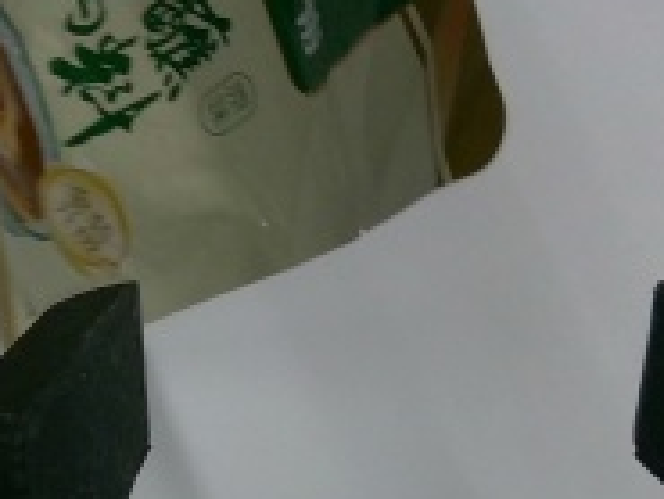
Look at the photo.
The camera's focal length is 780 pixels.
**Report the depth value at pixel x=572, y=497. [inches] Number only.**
10.6

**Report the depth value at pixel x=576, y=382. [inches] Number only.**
11.2

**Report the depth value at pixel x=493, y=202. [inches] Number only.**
11.8

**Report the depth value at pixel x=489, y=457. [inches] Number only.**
10.4

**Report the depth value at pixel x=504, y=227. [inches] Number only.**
11.7

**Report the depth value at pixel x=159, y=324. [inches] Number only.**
9.6

